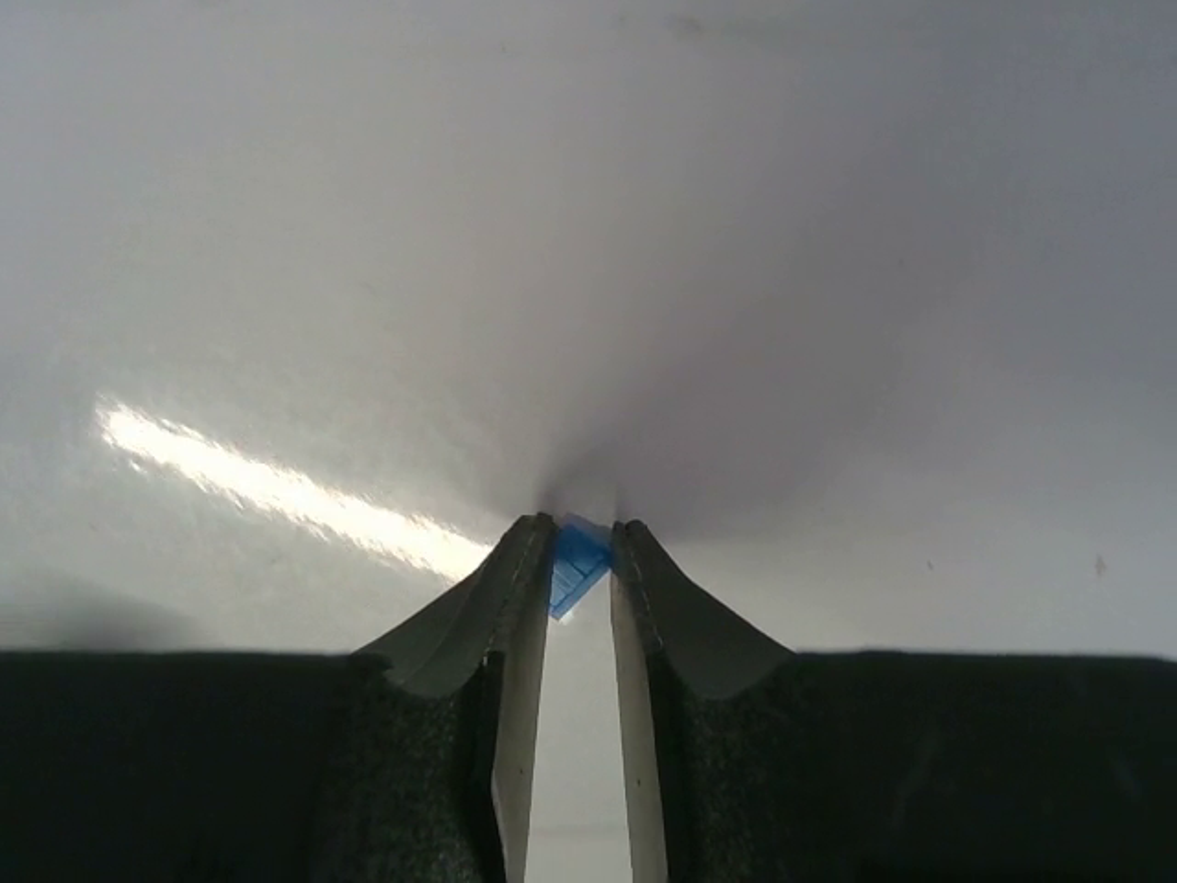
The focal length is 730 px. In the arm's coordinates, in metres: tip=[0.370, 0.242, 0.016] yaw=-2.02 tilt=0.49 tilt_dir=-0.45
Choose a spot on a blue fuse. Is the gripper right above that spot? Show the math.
Blue fuse: pixel (582, 543)
Spot straight below the gripper: (566, 533)
Error right in the image: about 0.004 m
Error up in the image: about -0.003 m
Image right, in the arm's axes = (cos(yaw), sin(yaw)) = (cos(-2.02), sin(-2.02)) = (-0.434, -0.901)
Image up, in the arm's axes = (-sin(yaw), cos(yaw)) = (0.901, -0.434)
Move = error right * image right + error up * image up = 0.004 * (-0.434, -0.901) + (-0.003) * (0.901, -0.434) = (-0.004, -0.002) m
New position = tip + move = (0.370, 0.242) + (-0.004, -0.002) = (0.366, 0.240) m
Length of the move = sqrt((-0.004)^2 + (-0.002)^2) = 0.004 m
Lined up (within 0.02 m)? 0.004 < 0.02, so yes
